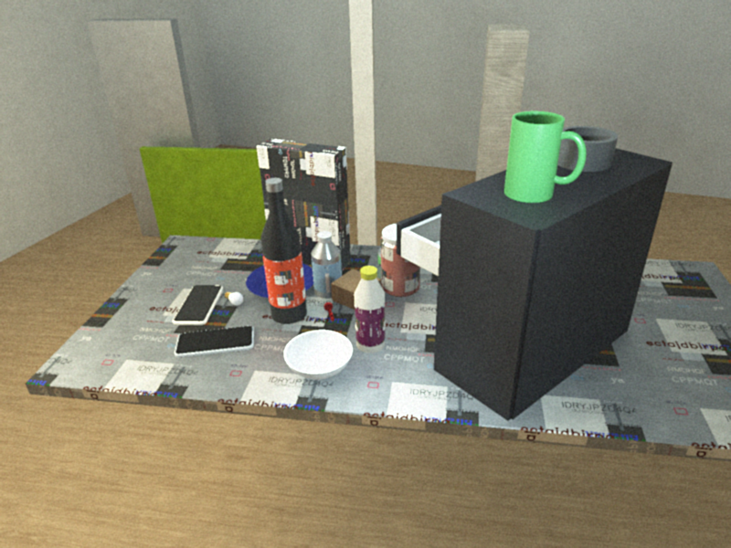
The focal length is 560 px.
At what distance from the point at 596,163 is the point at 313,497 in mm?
1380

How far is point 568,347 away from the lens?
0.951 metres

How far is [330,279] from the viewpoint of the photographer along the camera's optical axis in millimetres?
1216

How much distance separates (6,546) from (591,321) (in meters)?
1.792

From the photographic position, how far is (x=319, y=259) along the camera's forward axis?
1.193m

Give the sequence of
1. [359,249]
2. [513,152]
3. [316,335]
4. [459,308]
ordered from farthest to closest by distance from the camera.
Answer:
[359,249]
[316,335]
[459,308]
[513,152]

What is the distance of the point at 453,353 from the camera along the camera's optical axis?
963 millimetres

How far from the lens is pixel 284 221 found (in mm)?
1065

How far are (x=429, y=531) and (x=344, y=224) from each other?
3.290 feet

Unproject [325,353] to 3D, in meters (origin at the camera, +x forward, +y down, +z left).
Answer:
(1.068, 0.151, 0.076)

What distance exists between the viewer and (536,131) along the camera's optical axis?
2.501 feet

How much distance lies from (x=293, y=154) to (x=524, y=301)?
0.650m

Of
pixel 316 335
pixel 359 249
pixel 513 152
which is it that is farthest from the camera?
pixel 359 249

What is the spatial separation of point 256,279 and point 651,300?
0.873m

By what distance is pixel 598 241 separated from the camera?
0.866 meters

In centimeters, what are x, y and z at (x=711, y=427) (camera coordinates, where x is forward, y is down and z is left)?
(89.1, 24.5, -55.1)

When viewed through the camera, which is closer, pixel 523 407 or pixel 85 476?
pixel 523 407

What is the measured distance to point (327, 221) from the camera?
1276 mm

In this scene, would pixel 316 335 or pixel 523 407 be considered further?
pixel 316 335

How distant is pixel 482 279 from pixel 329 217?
51.6cm

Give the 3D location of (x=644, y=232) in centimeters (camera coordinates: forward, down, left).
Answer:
(97.1, -7.2, -48.5)

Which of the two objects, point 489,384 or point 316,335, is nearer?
point 489,384

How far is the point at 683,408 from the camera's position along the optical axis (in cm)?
92.8
